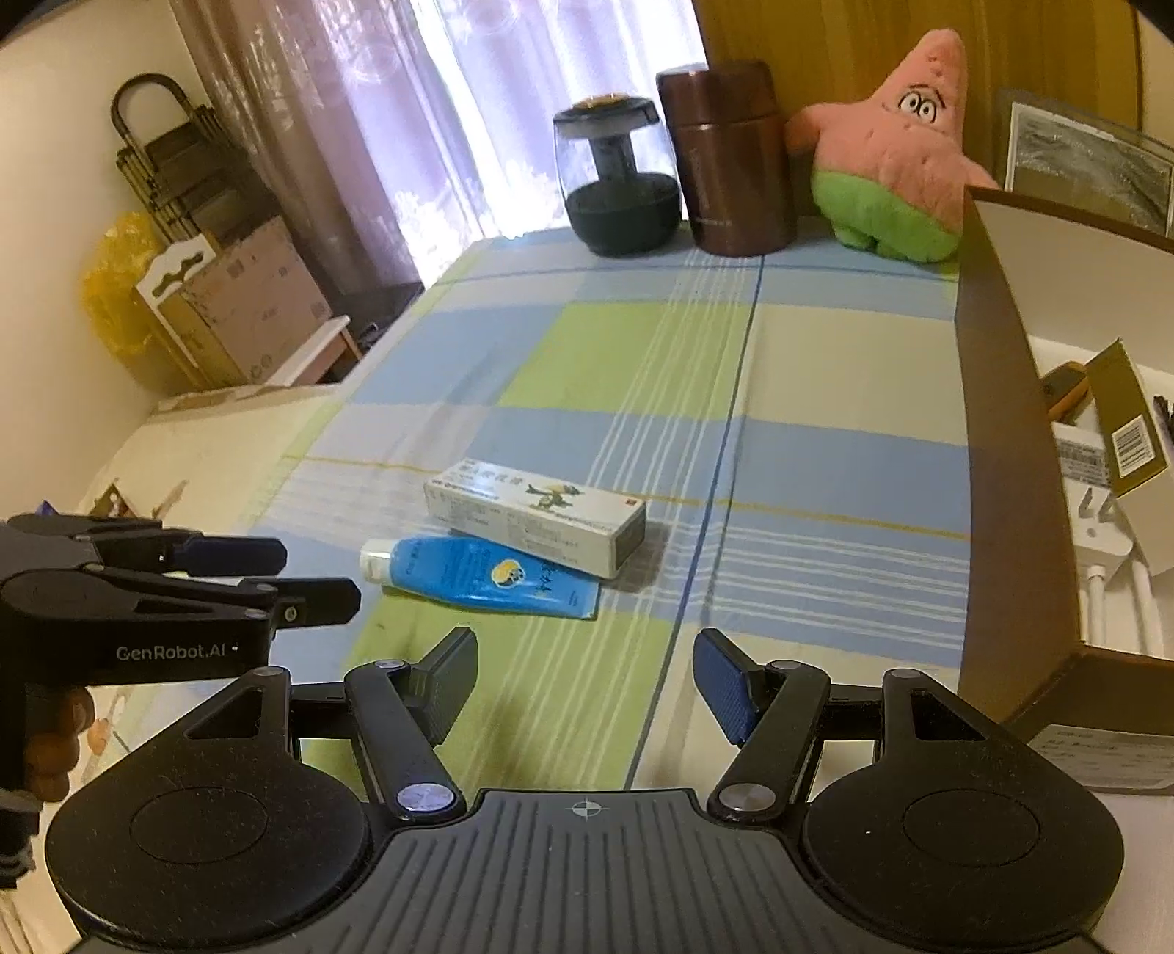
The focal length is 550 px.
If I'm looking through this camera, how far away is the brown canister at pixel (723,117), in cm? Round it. I'd estimate 38 centimetres.
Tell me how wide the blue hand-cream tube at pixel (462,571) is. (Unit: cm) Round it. Close to 4 centimetres.
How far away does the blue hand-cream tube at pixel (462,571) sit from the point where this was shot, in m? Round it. Roughly 0.30 metres from the viewpoint.
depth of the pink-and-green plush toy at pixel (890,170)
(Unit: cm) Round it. The camera is 34 centimetres from the pink-and-green plush toy at pixel (890,170).
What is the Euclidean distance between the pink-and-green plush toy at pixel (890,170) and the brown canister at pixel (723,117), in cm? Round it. Just about 15 centimetres.
